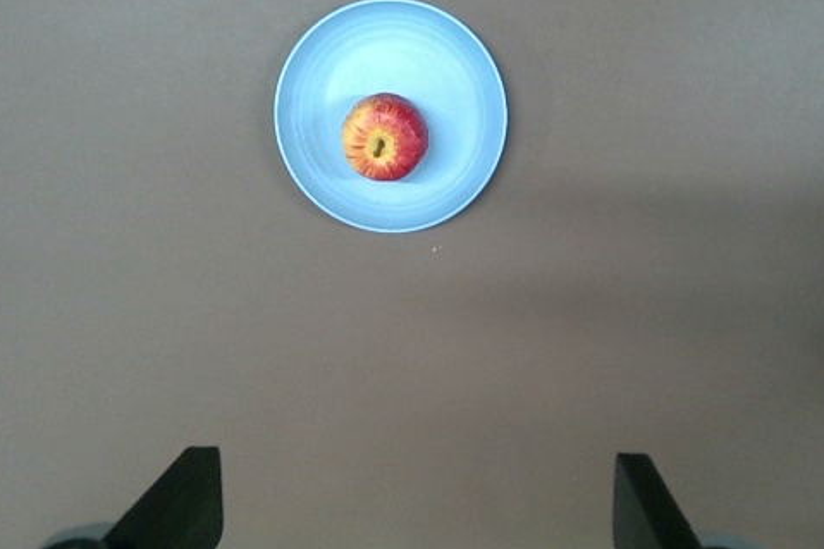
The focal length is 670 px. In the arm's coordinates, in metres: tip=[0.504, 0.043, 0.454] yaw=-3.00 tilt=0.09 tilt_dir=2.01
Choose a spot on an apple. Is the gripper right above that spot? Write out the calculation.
Apple: at (387, 136)
Where the gripper would land: (436, 224)
Error right in the picture ≈ -0.036 m
Error up in the picture ≈ 0.079 m
Picture right, in the arm's axes = (cos(yaw), sin(yaw)) = (cos(-3.00), sin(-3.00)) = (-0.990, -0.141)
Picture up, in the arm's axes = (-sin(yaw), cos(yaw)) = (0.141, -0.990)
Move = error right · picture right + error up · picture up = -0.036 · (-0.990, -0.141) + 0.079 · (0.141, -0.990) = (0.047, -0.073) m
Target = tip + move = (0.504, 0.043) + (0.047, -0.073) = (0.551, -0.030) m
Distance to move = √(0.047² + (-0.073)²) = 0.087 m
Lined up (within 0.02 m)? 0.087 ≥ 0.02, so no
